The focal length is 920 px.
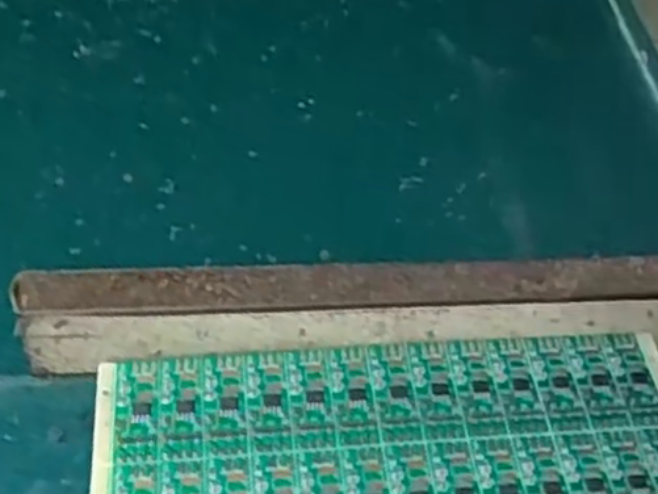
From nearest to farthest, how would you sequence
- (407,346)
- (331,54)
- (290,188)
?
(407,346) → (290,188) → (331,54)

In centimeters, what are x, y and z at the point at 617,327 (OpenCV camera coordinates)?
(8.8, 2.5, 27.9)

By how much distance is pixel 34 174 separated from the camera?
332 millimetres

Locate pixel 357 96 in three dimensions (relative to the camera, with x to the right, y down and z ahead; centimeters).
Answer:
(1.2, -6.1, 37.3)

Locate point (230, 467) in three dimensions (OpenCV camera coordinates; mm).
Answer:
(-26, 58, 242)

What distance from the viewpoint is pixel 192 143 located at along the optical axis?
0.348 metres

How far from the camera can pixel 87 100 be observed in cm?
36.5

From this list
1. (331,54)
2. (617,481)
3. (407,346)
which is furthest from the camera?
(331,54)

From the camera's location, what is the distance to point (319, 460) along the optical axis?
24.5 centimetres

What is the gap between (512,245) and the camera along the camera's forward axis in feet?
1.069

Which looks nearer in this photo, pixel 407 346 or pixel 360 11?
pixel 407 346

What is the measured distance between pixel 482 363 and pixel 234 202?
4.27 inches

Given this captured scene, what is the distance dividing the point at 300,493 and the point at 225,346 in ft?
0.167

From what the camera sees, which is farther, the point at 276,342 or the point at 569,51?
the point at 569,51

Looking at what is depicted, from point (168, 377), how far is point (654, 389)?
0.141 metres

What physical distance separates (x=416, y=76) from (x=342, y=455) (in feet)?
0.640

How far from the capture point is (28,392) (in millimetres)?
265

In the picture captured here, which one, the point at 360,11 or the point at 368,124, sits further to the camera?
the point at 360,11

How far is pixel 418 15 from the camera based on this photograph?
1.390ft

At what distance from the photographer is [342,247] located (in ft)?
1.034

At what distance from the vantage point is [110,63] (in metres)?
0.381

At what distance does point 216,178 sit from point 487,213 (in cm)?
10.0

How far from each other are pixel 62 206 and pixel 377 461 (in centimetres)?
14.8
